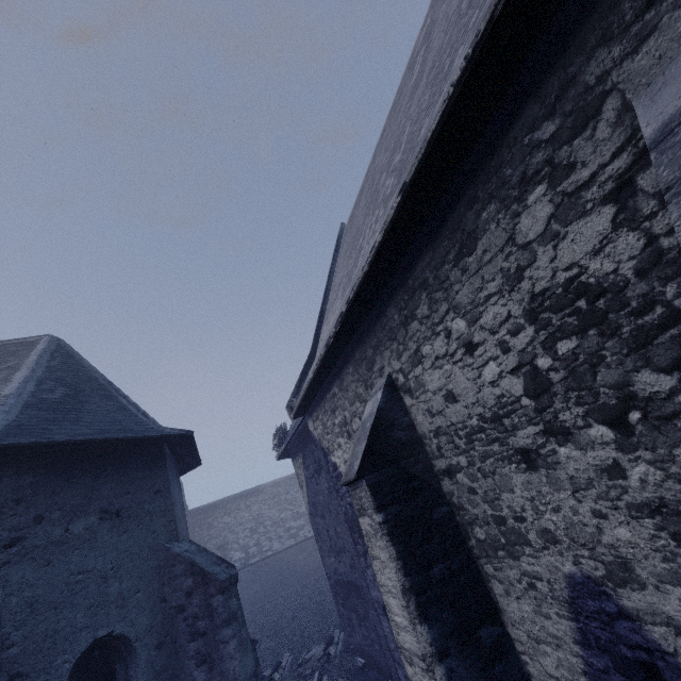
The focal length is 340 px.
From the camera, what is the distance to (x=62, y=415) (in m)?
7.13

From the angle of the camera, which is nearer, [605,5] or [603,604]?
[605,5]

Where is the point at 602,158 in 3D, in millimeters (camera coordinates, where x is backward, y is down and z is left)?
(-2186, -1171, -1684)

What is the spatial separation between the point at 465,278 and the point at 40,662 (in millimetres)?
7913

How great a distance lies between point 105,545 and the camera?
6309mm

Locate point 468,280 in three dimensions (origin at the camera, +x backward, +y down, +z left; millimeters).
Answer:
(-3344, -590, -1259)

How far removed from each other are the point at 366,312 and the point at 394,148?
12.3 ft

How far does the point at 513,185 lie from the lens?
2.76 m

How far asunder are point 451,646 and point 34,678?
19.4ft

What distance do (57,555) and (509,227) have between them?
8.18 metres

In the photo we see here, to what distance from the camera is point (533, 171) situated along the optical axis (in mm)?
2594

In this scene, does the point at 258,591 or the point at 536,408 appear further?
the point at 258,591

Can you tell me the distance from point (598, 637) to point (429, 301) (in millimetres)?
3289

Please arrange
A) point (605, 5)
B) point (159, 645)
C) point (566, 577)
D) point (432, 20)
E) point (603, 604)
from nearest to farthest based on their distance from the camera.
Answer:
point (605, 5) → point (603, 604) → point (566, 577) → point (159, 645) → point (432, 20)

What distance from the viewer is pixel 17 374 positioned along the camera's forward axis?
303 inches

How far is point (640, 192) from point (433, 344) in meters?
2.26

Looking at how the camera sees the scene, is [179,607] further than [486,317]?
Yes

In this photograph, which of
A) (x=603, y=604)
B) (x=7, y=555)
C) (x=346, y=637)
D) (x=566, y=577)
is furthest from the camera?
(x=346, y=637)

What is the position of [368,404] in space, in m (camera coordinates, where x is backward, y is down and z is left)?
(-5.21, 0.99, -0.43)

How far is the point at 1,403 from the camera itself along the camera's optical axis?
258 inches

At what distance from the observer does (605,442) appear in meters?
2.48

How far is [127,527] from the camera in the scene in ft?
22.1

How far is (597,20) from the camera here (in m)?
2.09
